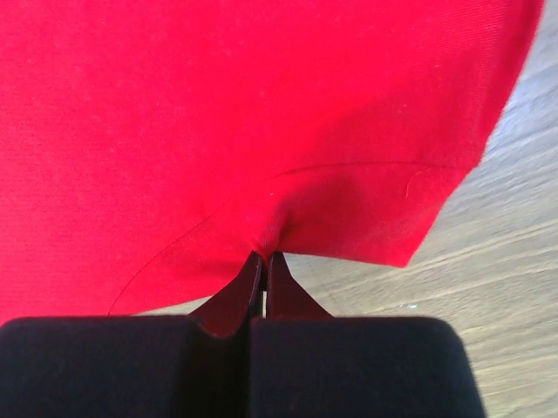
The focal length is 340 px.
Input: Who's farther from the camera here, the red cloth at column 261, row 113 or the spot at pixel column 444, row 45?
Output: The red cloth at column 261, row 113.
Input: Is the distance from the camera to the spot at pixel column 251, row 128 smaller than the distance from the camera to the spot at pixel column 244, row 304?
Output: No.
Input: Give me the range from the camera to the spot at pixel column 425, row 244. Measure in centimeters.
Output: 15.0 cm.
Input: Tell me the distance from the viewpoint to the spot at pixel column 143, row 177. Measure in centimeters.
Output: 15.8 cm.
Input: What's the camera depth reading for the spot at pixel column 88, row 158 (centimeters)?
Output: 15.8 cm.
Input: Length of the straight line joining the red cloth at column 261, row 113 and the spot at pixel column 444, row 45 (centimeters)?
Output: 6.9 cm.
